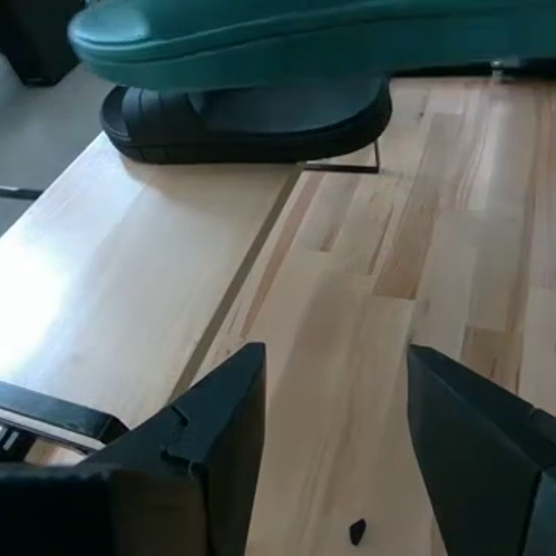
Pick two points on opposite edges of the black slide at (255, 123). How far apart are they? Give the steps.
Physical size ≈ 21.2 cm
Edge pixels: (104, 128), (388, 119)
Apparent size = √((388 − 104)² + (128 − 119)²) = 284 px
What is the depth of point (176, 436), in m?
0.07
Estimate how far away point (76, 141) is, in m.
2.61
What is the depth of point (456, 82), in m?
0.65
